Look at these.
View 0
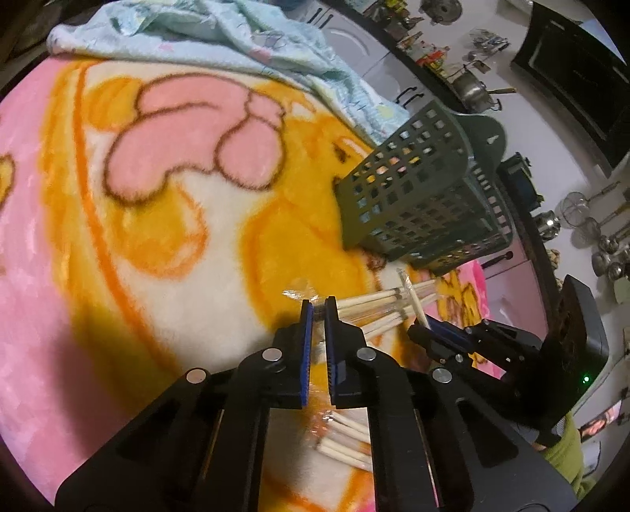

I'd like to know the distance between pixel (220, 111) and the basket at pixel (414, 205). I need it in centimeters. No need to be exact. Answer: approximately 17 centimeters
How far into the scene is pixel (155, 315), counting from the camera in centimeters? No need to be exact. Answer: approximately 9 centimeters
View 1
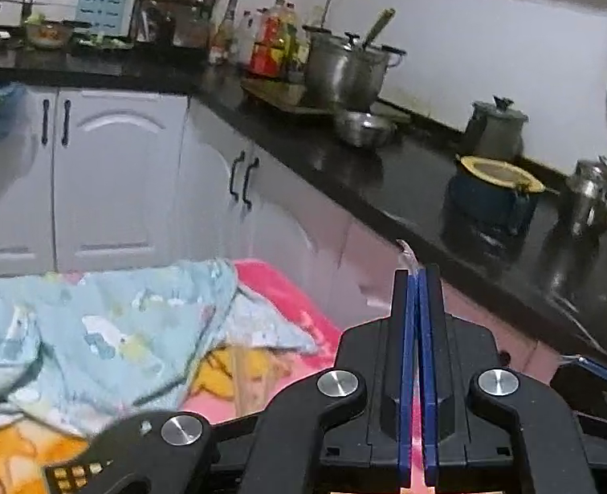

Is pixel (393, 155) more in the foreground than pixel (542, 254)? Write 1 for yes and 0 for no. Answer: 0
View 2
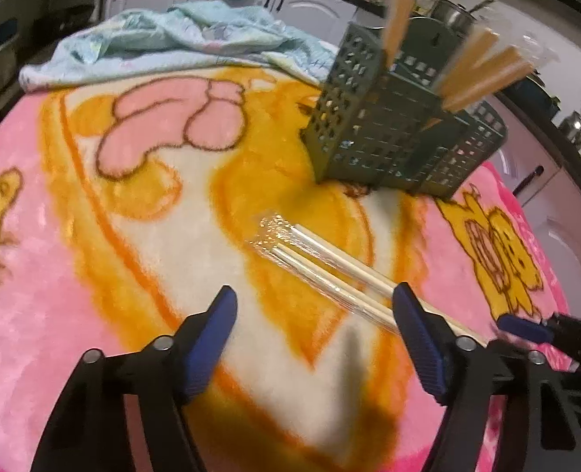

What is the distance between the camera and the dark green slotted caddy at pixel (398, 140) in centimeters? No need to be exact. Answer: approximately 19 centimeters
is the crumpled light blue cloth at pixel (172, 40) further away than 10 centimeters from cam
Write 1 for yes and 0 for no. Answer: 1
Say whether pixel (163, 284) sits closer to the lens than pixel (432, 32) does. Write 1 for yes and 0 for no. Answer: 1
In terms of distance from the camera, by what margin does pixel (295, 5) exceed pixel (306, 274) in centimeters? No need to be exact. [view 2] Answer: approximately 76 centimeters
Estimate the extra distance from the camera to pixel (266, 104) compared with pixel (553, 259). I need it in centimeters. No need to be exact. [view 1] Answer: approximately 58 centimeters
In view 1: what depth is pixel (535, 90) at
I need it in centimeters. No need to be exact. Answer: approximately 106 centimeters
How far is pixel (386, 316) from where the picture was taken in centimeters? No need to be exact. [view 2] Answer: approximately 16 centimeters
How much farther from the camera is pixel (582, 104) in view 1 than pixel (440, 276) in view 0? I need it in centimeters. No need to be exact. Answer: 68 centimeters
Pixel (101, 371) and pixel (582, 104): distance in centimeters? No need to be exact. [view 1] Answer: approximately 108 centimeters
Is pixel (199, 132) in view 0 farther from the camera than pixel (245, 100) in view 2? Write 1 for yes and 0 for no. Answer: 0
